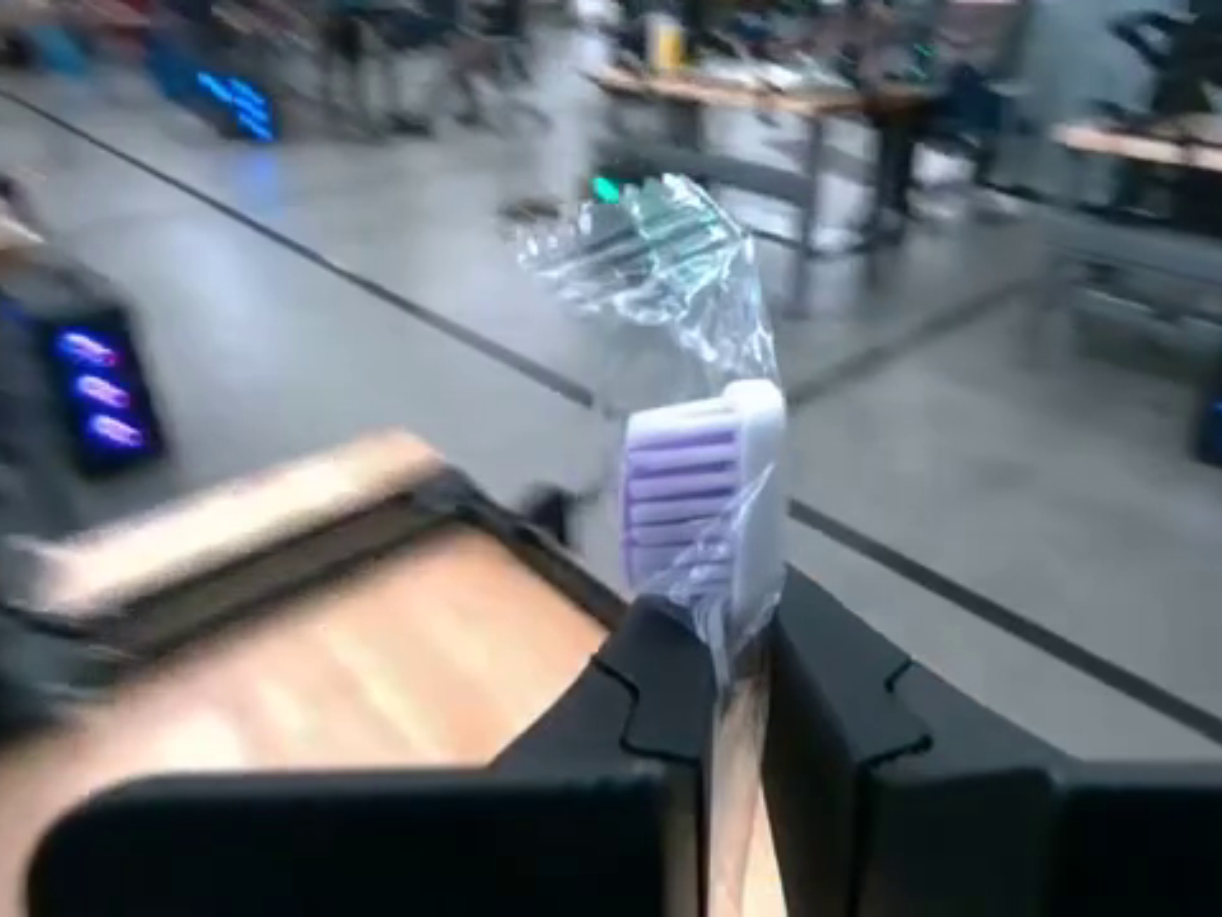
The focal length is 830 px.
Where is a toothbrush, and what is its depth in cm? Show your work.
Pixel: (701, 482)
Endpoints: (622, 513), (782, 513)
Size in the image = 782 - 622 = 160 px
Real size ≈ 1.7 cm
Depth = focal length × real size / size in the image = 830 × 1.7 / 160 = 8.8 cm
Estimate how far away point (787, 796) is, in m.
0.08
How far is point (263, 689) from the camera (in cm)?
55.6
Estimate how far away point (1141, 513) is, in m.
2.24
